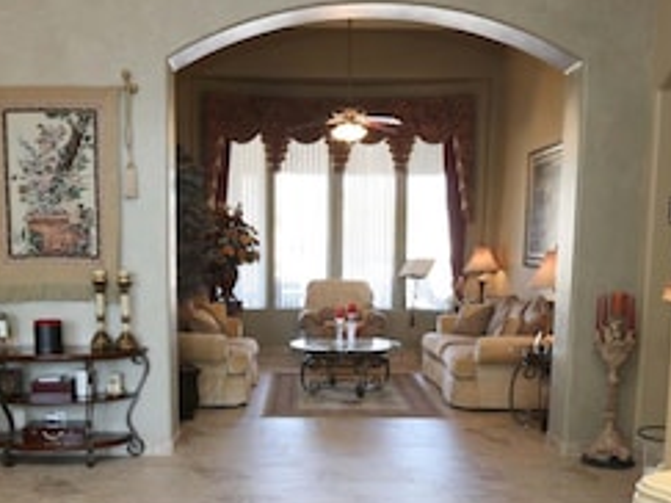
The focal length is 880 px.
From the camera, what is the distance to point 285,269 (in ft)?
37.7

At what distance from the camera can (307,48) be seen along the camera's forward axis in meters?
11.2

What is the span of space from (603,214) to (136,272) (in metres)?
3.10

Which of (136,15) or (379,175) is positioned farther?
(379,175)

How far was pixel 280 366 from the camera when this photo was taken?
9943 millimetres

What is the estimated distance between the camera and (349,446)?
19.8ft

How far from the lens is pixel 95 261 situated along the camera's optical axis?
5732 mm

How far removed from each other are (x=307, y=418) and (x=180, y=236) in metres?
1.94

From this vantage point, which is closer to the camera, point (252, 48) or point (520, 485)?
point (520, 485)

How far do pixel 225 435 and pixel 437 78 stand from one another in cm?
625

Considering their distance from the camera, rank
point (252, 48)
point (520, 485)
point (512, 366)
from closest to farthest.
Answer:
point (520, 485)
point (512, 366)
point (252, 48)

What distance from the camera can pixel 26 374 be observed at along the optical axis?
18.9ft

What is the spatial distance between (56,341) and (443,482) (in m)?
2.59

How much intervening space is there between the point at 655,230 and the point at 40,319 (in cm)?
403

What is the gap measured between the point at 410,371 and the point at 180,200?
11.3ft

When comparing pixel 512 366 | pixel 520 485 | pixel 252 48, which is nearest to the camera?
pixel 520 485

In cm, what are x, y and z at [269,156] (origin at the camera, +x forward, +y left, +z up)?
(1130, 85, 115)

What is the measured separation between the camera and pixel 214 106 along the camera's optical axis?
36.7 ft

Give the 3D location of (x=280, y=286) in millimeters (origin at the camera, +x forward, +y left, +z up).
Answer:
(11473, 733, -482)

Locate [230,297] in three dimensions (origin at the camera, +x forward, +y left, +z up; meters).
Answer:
(10.78, 1.30, -0.59)

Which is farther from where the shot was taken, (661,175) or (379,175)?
(379,175)

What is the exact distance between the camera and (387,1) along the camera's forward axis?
5848 millimetres

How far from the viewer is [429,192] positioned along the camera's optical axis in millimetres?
11462
